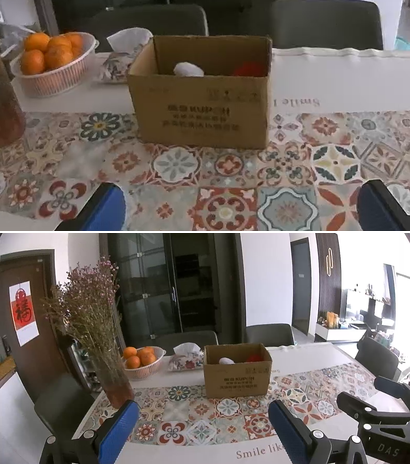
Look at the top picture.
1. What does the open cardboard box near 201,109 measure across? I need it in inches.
Approximately 9.1 inches.
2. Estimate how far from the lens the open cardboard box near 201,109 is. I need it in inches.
Approximately 20.7 inches.
